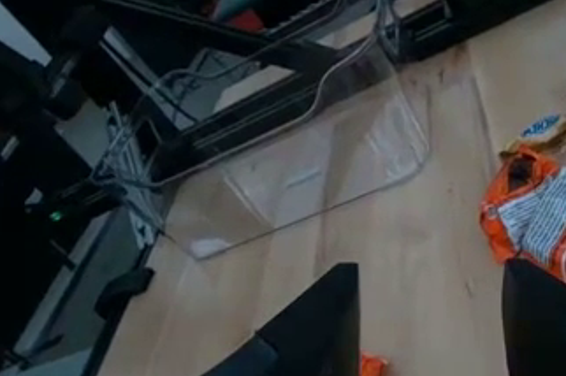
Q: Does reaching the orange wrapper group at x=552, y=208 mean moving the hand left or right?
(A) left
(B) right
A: B
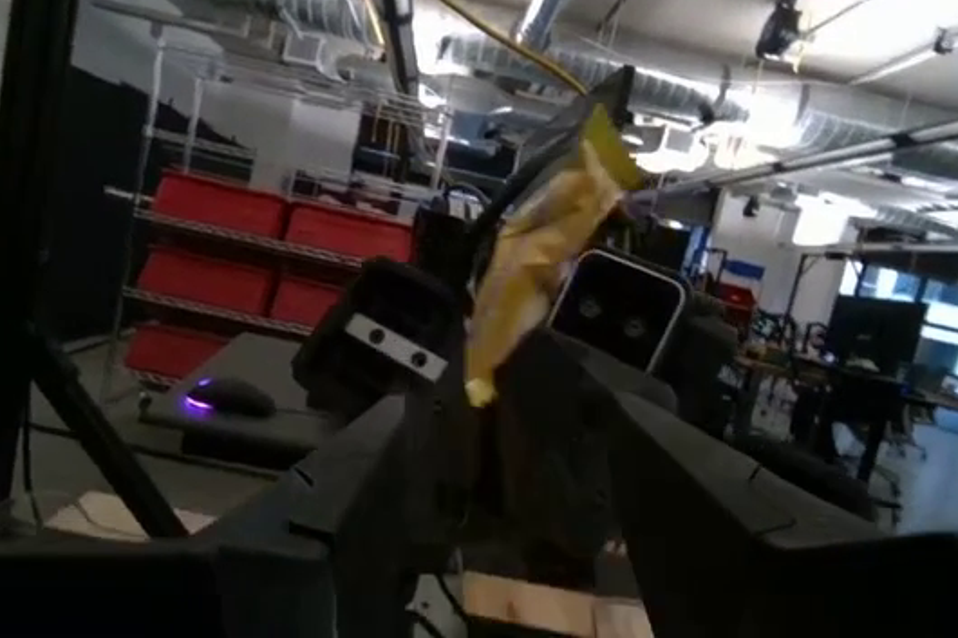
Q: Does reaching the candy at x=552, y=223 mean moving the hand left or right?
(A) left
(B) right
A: B
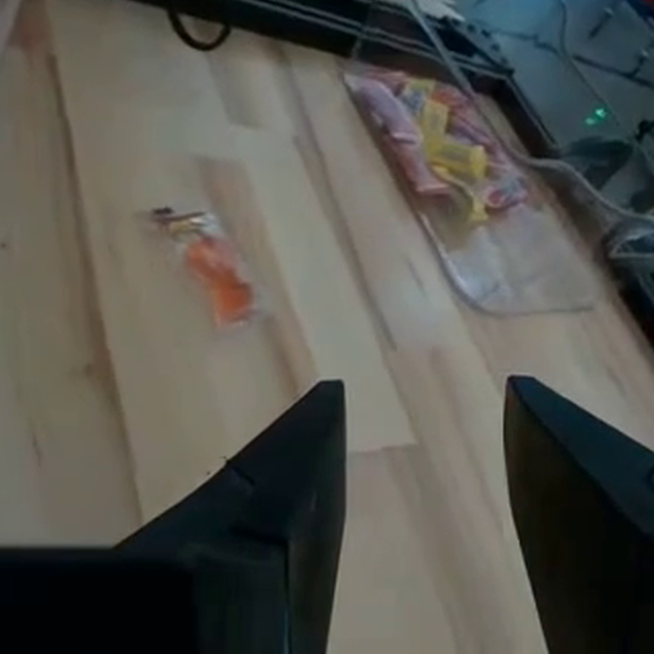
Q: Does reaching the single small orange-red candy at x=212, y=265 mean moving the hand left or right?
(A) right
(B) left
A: B
